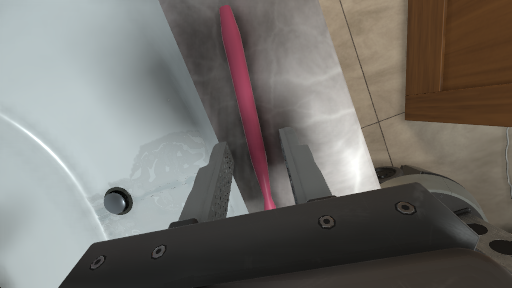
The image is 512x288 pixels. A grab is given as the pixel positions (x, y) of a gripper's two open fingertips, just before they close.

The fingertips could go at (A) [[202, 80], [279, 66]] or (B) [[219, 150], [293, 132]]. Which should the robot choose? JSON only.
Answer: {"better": "A", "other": "blocked"}

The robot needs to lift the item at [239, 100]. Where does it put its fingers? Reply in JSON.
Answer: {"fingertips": [[227, 104], [265, 95]]}

